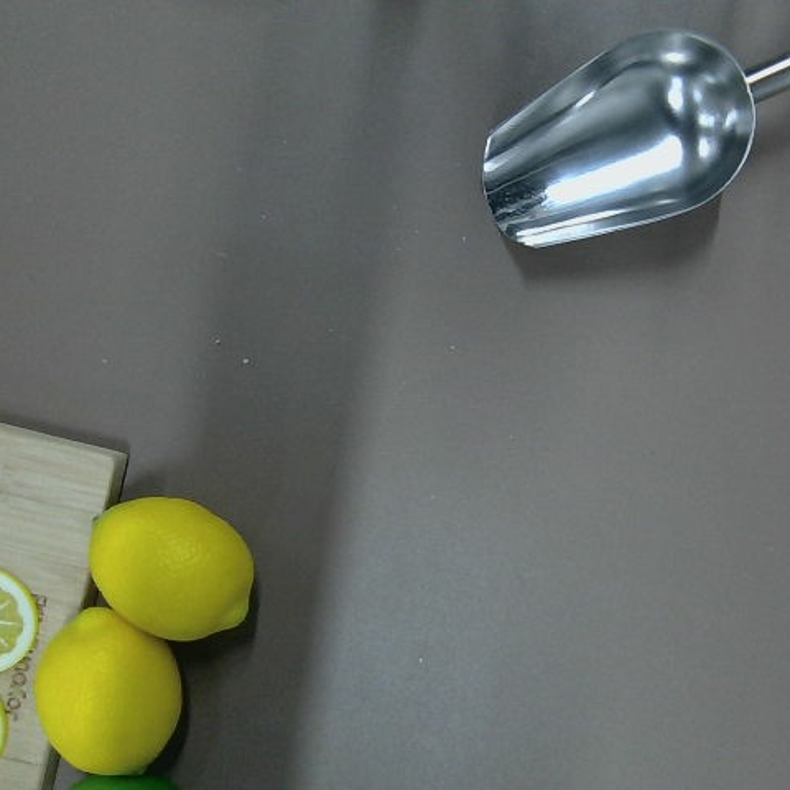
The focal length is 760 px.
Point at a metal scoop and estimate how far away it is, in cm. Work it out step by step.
Pixel: (641, 135)
Edges: (665, 32), (736, 173)
Apparent size = √((736 - 665)² + (173 - 32)²) = 158 px
True size ≈ 8.4 cm
Distance from the camera = focal length · true size / apparent size = 760 · 8.4 / 158 = 40.4 cm
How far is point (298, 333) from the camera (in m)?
0.438
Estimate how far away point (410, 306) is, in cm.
43.9
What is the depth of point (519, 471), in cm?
44.1
